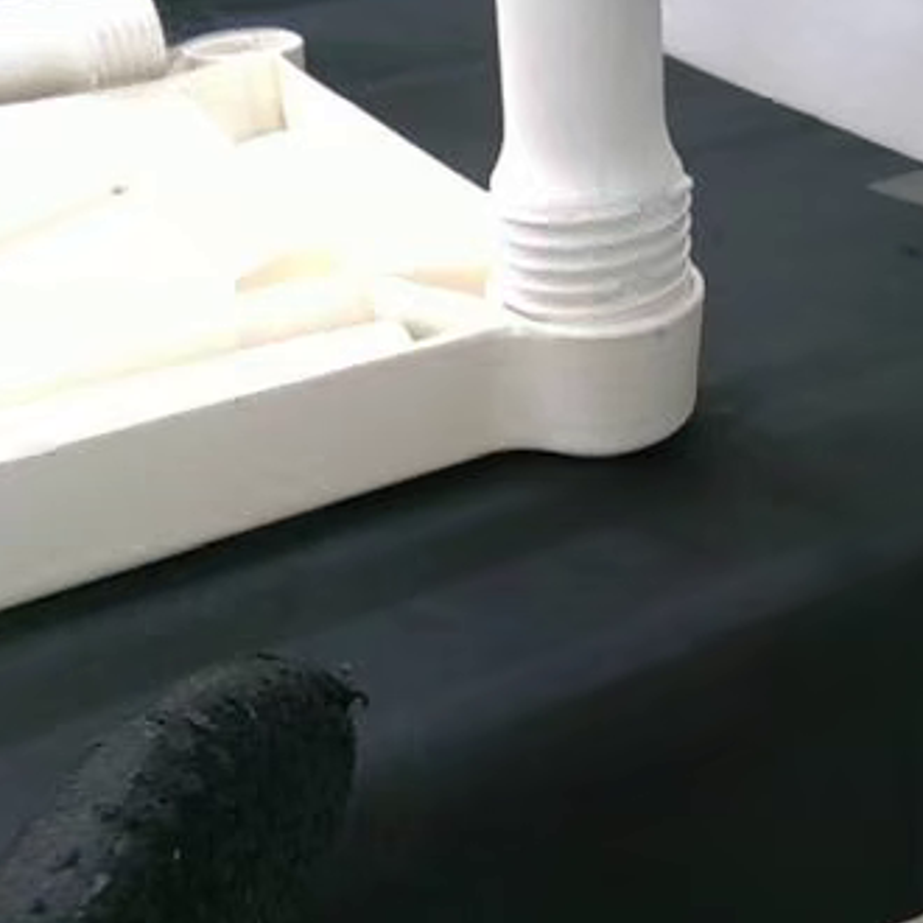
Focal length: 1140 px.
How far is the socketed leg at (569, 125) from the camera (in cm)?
24.9
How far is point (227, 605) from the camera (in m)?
0.246
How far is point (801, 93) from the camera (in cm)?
55.4
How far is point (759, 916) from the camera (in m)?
0.270
